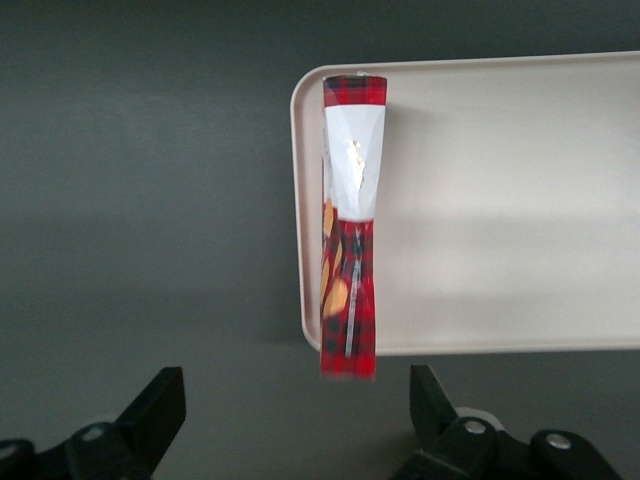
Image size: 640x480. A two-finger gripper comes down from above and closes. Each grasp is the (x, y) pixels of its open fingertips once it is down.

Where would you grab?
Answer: [[314, 231], [385, 232]]

